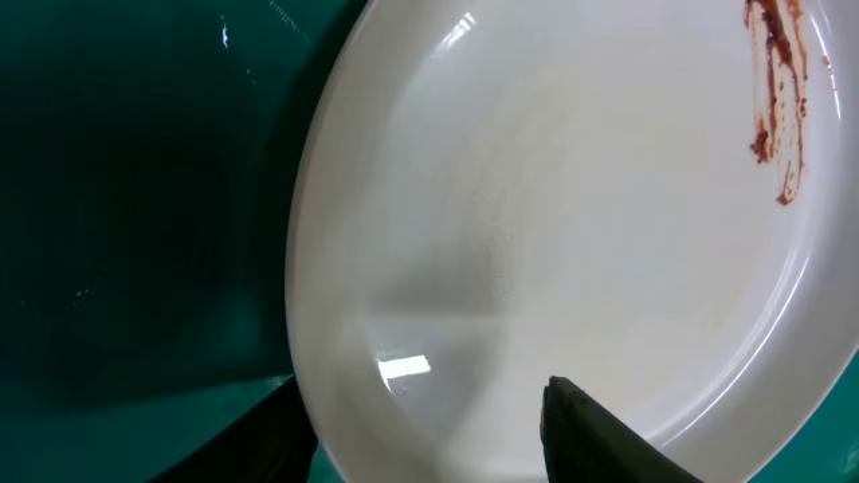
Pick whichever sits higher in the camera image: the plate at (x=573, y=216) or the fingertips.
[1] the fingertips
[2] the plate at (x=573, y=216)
[2]

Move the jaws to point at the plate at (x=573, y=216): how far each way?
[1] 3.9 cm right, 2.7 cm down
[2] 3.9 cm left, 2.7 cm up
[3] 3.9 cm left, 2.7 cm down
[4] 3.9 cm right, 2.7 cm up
[4]

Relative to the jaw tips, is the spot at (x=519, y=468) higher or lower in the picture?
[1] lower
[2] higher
[1]

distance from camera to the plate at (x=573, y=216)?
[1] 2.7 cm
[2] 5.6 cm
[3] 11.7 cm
[3]

